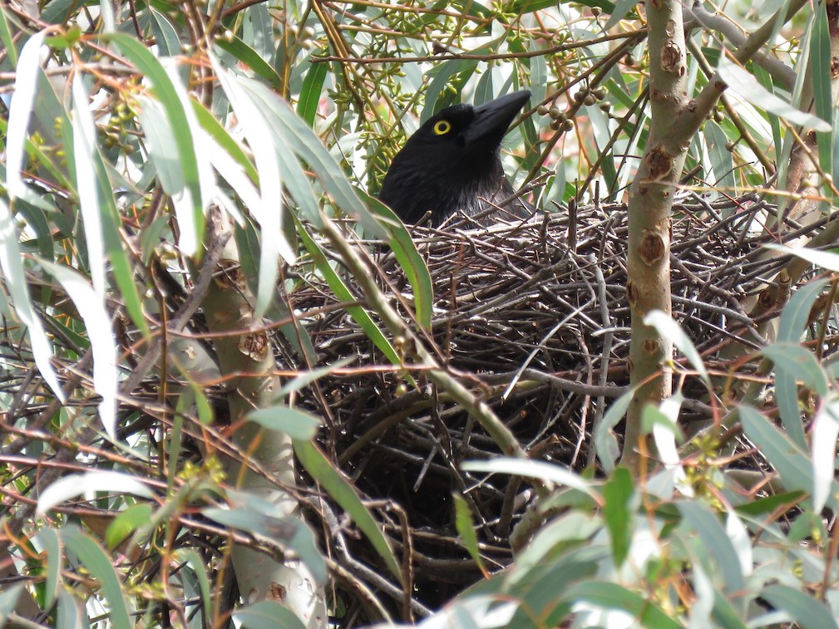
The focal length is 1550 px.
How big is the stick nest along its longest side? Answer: about 46.7 centimeters
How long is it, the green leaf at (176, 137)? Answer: about 12.4 centimeters
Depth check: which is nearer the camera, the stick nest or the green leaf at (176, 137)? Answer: the green leaf
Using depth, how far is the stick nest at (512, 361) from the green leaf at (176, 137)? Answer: about 54.2 centimeters
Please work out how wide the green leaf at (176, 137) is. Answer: about 2.5 centimeters
